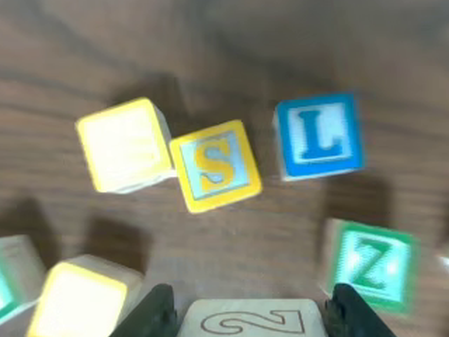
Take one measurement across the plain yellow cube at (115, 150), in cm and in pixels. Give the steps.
True span ≈ 3.4 cm
Edge pixels: (86, 160), (169, 134)
Span in the image = √((169 − 86)² + (160 − 134)²) = 87 px
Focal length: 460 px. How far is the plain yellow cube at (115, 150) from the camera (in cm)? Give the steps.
Distance = focal length × true span / span in the image = 460 × 3.4 / 87 = 18.0 cm
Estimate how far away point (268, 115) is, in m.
0.21
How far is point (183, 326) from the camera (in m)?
0.09
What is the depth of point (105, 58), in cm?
21.6
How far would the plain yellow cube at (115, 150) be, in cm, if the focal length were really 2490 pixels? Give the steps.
Distance = focal length × true span / span in the image = 2490 × 3.4 / 87 = 97.3 cm
